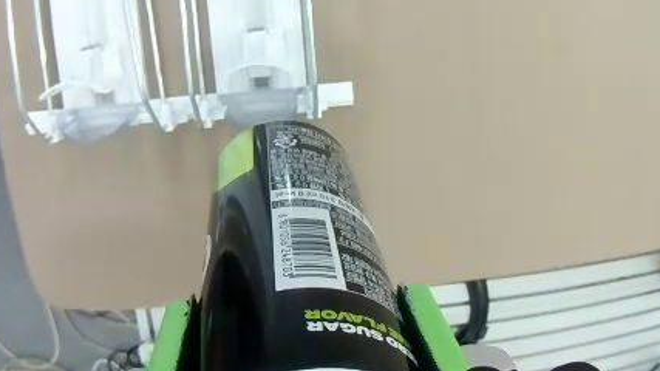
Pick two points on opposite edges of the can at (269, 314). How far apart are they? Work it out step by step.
Actual size ≈ 4.8 cm
Opposite edges: (200, 314), (398, 314)
Apparent size = 398 − 200 = 198 px
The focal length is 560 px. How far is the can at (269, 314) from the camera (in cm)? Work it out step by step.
Distance from the camera = focal length × actual size ÷ apparent size = 560 × 4.8 ÷ 198 = 13.6 cm
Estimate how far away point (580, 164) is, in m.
0.425
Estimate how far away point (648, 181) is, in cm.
43.0
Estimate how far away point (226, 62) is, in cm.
39.3
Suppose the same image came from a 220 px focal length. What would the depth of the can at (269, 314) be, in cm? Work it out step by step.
Distance from the camera = focal length × actual size ÷ apparent size = 220 × 4.8 ÷ 198 = 5.3 cm
